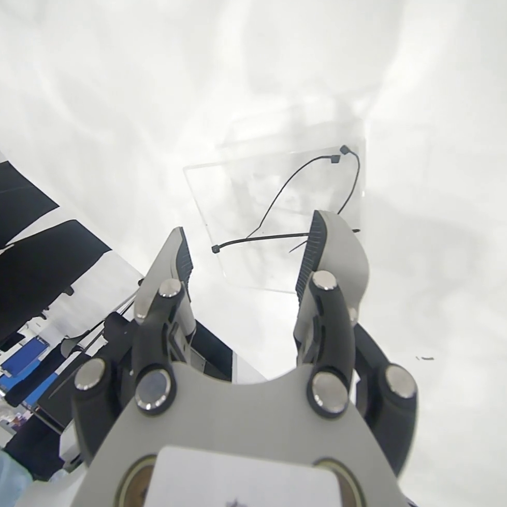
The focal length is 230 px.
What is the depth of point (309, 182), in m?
0.148
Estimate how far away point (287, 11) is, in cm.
10.9
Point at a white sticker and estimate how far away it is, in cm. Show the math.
Location: (192, 482)
Opposite edges: (151, 482), (337, 482)
Span in the image = 337 - 151 = 186 px
Physical span ≈ 3.7 cm
Depth = focal length * physical span / span in the image = 230 * 3.7 / 186 = 4.6 cm
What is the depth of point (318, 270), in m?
0.088
